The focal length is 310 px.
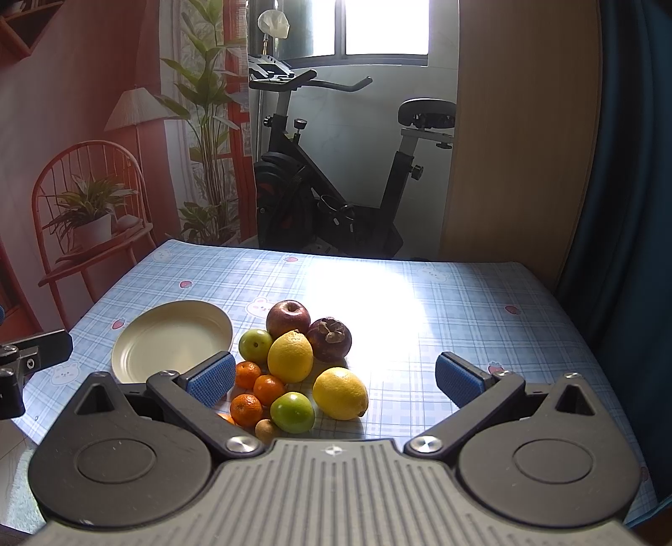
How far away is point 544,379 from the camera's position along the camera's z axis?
35.6 cm

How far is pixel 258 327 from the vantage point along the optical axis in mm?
469

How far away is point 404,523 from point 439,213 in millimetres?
1418

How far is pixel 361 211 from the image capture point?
115.9 cm

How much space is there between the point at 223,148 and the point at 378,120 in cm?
67.2

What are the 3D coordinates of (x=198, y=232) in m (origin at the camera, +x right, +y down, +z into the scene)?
(-0.525, -0.176, 1.128)

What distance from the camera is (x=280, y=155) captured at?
1.26 metres

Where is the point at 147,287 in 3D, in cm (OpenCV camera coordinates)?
(-37.6, 2.0, 55.3)

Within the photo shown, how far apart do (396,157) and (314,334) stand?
818 mm

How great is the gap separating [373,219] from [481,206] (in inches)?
22.29

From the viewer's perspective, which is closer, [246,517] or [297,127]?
[246,517]

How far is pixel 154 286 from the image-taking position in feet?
1.83

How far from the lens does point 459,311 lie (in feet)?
1.62

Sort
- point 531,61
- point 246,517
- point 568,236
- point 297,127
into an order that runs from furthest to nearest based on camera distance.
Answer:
point 297,127 > point 568,236 > point 531,61 > point 246,517

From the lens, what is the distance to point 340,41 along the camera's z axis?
125.9 centimetres

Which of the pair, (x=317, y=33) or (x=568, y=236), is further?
(x=317, y=33)

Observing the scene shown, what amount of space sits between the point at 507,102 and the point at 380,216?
68.0 cm

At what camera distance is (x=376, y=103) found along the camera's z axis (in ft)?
3.99

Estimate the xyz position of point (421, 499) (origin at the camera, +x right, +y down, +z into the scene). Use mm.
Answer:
(14, 37, 41)

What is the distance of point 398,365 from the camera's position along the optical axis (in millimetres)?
404

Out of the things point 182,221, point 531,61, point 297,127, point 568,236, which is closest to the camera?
point 531,61

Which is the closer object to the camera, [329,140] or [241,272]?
[241,272]

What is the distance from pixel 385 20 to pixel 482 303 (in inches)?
55.94
